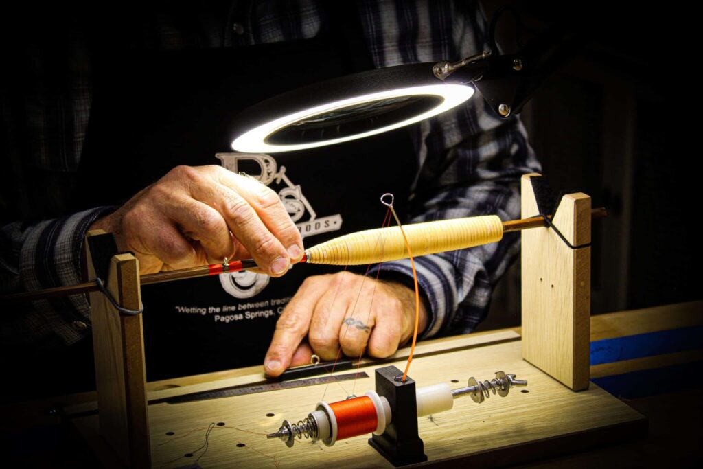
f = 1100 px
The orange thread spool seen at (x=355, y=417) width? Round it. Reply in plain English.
The breadth of the orange thread spool seen at (x=355, y=417) is about 3 centimetres.

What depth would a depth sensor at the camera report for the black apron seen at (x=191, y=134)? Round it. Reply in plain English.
The black apron seen at (x=191, y=134) has a depth from the camera of 114 centimetres.

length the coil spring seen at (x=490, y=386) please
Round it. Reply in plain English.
Based on the photo, the length of the coil spring seen at (x=490, y=386) is estimated at 5 centimetres.

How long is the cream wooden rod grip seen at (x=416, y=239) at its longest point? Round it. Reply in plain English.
The physical length of the cream wooden rod grip seen at (x=416, y=239) comes to roughly 16 centimetres.

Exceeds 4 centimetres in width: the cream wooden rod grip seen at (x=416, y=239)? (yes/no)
no

